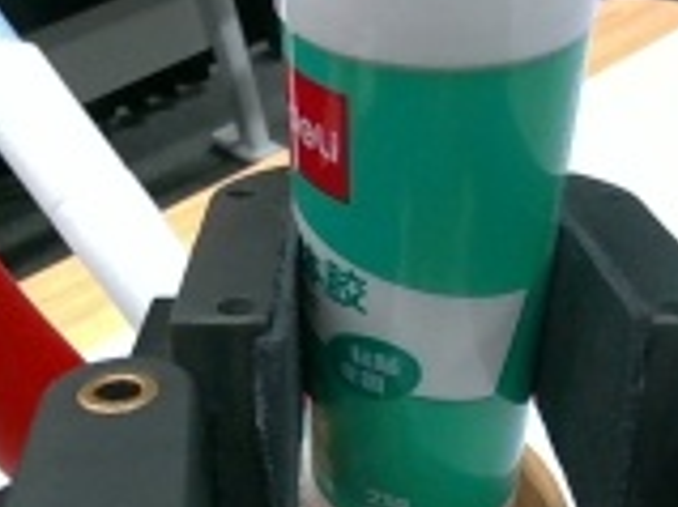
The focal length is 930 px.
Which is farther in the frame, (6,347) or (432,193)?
(6,347)

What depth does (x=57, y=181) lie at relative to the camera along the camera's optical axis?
11.4 cm

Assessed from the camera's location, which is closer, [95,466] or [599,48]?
[95,466]

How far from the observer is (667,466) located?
6.5 cm

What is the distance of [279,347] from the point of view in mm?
64

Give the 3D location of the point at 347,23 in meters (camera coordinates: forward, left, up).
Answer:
(0.061, -0.001, 0.015)

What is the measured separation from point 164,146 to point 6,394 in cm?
194.0

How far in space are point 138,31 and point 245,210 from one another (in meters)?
1.707

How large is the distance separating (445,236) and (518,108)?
0.43 inches

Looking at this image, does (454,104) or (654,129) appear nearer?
(454,104)

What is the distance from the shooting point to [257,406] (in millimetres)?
64

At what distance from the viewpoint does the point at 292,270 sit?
0.243 ft

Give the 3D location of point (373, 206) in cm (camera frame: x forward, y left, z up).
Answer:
(6.8, -0.3, 0.3)

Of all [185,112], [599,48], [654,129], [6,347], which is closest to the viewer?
[6,347]

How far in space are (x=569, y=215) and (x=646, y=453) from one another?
2.2 centimetres

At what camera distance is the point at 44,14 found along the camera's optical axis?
76.07 inches

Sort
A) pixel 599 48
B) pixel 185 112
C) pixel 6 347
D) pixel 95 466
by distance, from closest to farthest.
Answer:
pixel 95 466 → pixel 6 347 → pixel 599 48 → pixel 185 112

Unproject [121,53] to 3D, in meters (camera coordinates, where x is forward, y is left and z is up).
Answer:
(1.702, 0.393, 0.362)

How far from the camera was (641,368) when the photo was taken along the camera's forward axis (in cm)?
6.3

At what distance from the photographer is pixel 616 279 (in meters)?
0.067

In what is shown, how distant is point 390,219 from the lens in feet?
0.224

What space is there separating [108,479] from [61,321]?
1.004 ft
